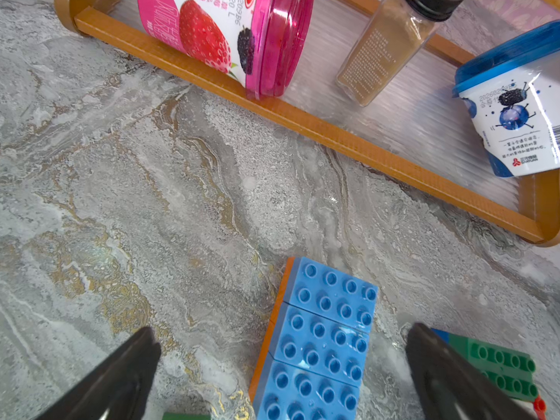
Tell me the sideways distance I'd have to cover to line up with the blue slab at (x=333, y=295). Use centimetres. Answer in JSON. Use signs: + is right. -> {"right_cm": 3.5}
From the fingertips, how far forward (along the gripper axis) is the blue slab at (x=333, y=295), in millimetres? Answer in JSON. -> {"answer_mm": 70}
